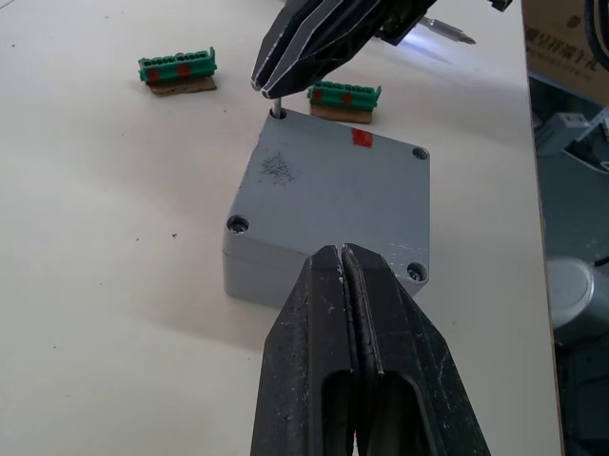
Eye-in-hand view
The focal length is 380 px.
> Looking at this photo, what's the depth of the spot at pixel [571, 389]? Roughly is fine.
I'd estimate 31 centimetres.
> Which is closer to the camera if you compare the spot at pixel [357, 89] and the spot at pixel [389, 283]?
The spot at pixel [389, 283] is in front.
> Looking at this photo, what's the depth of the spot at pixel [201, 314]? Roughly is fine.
17 centimetres or so.
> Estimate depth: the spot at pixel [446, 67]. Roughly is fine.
Somewhere near 32 centimetres.
